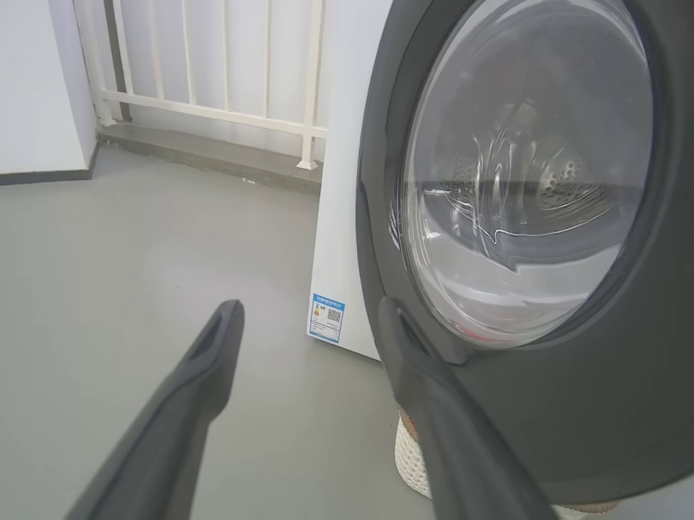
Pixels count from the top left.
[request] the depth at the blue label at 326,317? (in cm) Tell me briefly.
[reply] The blue label at 326,317 has a depth from the camera of 73.5 cm.
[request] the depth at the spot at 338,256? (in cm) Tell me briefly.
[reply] The spot at 338,256 has a depth from the camera of 65.7 cm.
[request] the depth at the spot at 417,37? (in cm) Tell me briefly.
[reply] The spot at 417,37 has a depth from the camera of 44.3 cm.
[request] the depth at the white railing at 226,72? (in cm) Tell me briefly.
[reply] The white railing at 226,72 has a depth from the camera of 154.4 cm.
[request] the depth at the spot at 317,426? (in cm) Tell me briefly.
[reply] The spot at 317,426 has a depth from the camera of 62.7 cm.
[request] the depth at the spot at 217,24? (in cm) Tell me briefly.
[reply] The spot at 217,24 has a depth from the camera of 146.4 cm.
